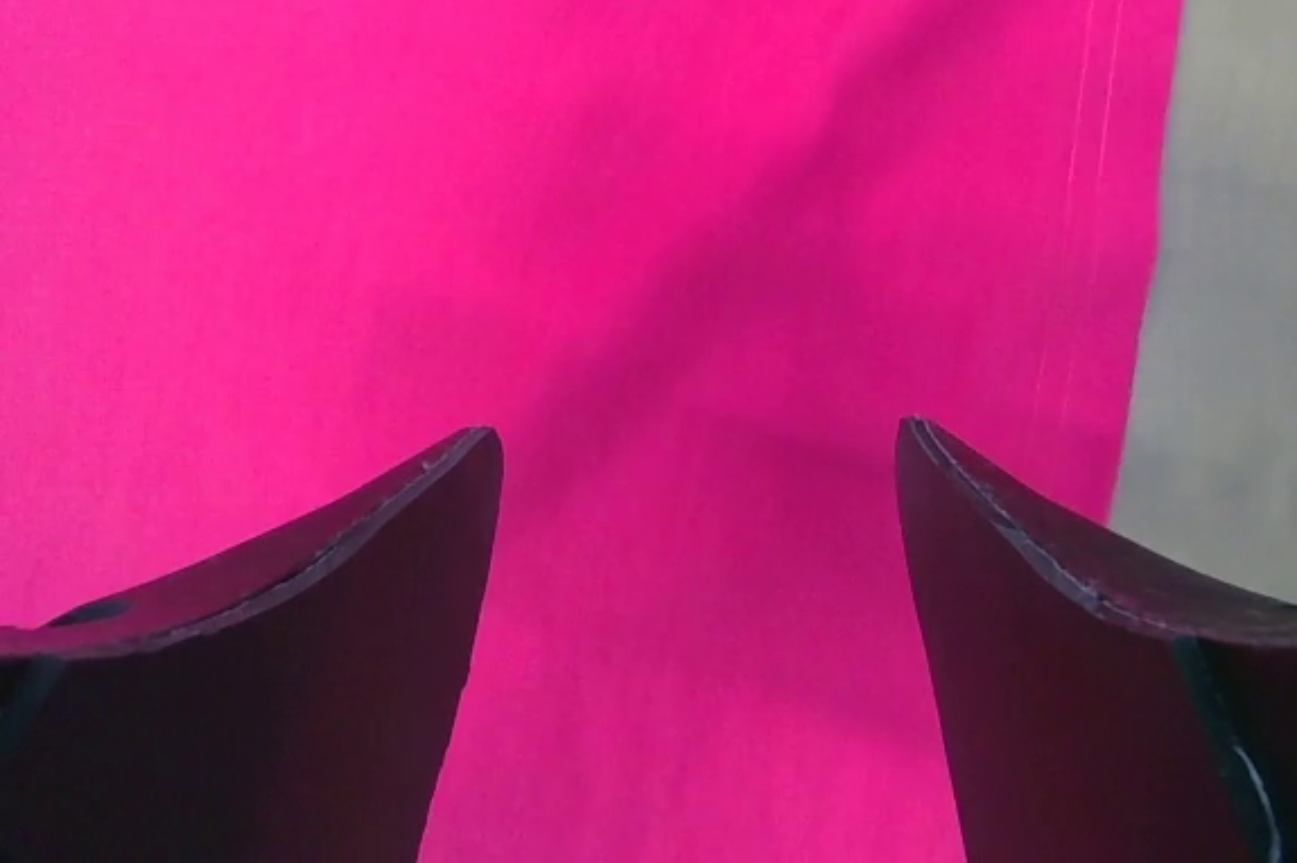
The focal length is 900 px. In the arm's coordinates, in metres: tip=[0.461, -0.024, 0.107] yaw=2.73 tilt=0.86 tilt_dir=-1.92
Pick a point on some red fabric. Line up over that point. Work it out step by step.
Red fabric: pixel (690, 129)
Going straight down, the gripper lands at: (730, 400)
Error right in the picture ≈ -0.008 m
Error up in the picture ≈ 0.066 m
Picture right, in the arm's axes = (cos(yaw), sin(yaw)) = (cos(2.73), sin(2.73)) = (-0.916, 0.400)
Picture up, in the arm's axes = (-sin(yaw), cos(yaw)) = (-0.400, -0.916)
Move = error right * picture right + error up * picture up = -0.008 * (-0.916, 0.400) + 0.066 * (-0.400, -0.916) = (-0.019, -0.064) m
Target = tip + move = (0.461, -0.024) + (-0.019, -0.064) = (0.442, -0.088) m
Distance to move = sqrt((-0.019)^2 + (-0.064)^2) = 0.067 m
Lined up already (within 0.02 m)? 0.067 >= 0.02, so no
